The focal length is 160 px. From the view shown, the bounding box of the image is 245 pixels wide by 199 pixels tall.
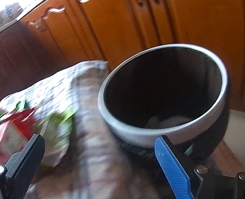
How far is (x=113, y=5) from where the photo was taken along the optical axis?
0.622 meters

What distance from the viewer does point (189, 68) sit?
29.3 cm

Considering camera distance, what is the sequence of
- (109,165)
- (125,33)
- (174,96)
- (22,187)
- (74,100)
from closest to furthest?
1. (22,187)
2. (109,165)
3. (74,100)
4. (174,96)
5. (125,33)

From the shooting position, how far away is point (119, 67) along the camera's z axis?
0.302 metres

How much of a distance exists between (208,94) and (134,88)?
0.147 metres

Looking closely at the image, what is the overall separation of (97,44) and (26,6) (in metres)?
0.996

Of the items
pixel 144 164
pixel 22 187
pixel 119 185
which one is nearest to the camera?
pixel 22 187

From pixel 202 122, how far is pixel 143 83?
0.183 meters

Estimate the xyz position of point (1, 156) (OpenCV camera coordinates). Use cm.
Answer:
(-13.9, 7.0, 14.6)

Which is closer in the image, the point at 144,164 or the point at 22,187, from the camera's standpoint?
the point at 22,187

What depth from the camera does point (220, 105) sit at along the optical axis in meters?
0.170

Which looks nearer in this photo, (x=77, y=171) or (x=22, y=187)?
(x=22, y=187)

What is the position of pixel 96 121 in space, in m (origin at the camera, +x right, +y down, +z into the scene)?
(-0.038, 0.033, 0.237)

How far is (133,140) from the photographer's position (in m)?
0.196

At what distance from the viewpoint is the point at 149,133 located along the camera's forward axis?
175mm

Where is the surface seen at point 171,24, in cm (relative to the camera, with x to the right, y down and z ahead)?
(19.4, -27.7, 55.4)

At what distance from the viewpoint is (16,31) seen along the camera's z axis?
122.2cm

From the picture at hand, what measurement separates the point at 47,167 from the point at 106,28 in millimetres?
711

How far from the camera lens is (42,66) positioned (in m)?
1.530

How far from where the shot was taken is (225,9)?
0.390m

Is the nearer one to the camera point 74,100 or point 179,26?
point 74,100

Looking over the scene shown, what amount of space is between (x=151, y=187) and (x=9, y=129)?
199 millimetres

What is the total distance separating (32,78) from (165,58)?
5.046 feet
